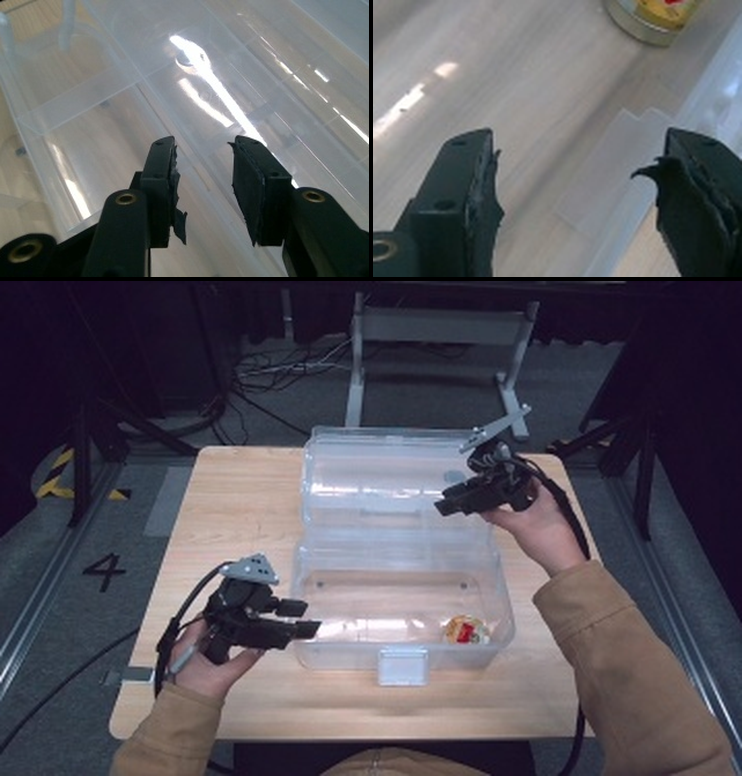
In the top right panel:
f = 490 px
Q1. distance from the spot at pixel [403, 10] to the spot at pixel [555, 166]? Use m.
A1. About 0.128 m, straight-line.

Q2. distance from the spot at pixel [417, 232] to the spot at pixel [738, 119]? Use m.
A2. About 0.188 m, straight-line.

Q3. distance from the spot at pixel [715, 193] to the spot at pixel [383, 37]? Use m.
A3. About 0.237 m, straight-line.

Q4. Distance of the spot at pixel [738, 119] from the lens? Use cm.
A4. I'd estimate 23.0 cm.

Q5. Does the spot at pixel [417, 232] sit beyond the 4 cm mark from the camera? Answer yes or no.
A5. yes

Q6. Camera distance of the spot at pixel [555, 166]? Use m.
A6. Estimated at 0.264 m.

